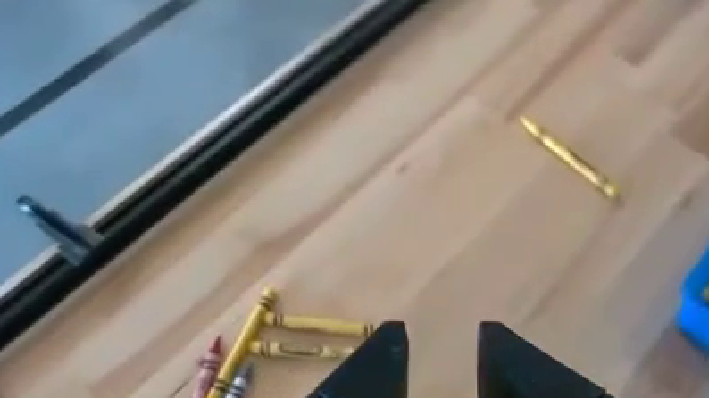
Input: If you measured from the camera, would the spot at (x=436, y=159) or the spot at (x=102, y=79) be closer? Answer in a sentence.
Output: In the depth comparison of the spot at (x=436, y=159) and the spot at (x=102, y=79), the closer one is the spot at (x=436, y=159).
Input: Can you tell how far the spot at (x=252, y=316) is from the camera in cm? Answer in a sentence.
Output: The spot at (x=252, y=316) has a depth from the camera of 38 centimetres.
Input: Give me the range from the camera to the spot at (x=33, y=241). [cm] Answer in a sentence.
Output: In this image, the depth of the spot at (x=33, y=241) is roughly 154 centimetres.
Input: Taking depth into account, what's the distance between the spot at (x=436, y=159) and the spot at (x=252, y=316) in cm? Answer in a sentence.
Output: The spot at (x=252, y=316) lies at a distance from the spot at (x=436, y=159) of about 18 centimetres.
Input: What's the depth of the spot at (x=422, y=116) in this frame in cm? Answer in a sentence.
Output: The z-distance from the camera to the spot at (x=422, y=116) is 47 centimetres.
Input: How far would I have to move to get from the spot at (x=33, y=241) to the spot at (x=102, y=79) in a straight line in cm? Answer in a sentence.
Output: The straight-line distance between the spot at (x=33, y=241) and the spot at (x=102, y=79) is 58 centimetres.
Input: From this vantage point, how far off is the spot at (x=279, y=122) in cm? Use a full sentence.
Output: The distance from the camera to the spot at (x=279, y=122) comes out to 48 centimetres.
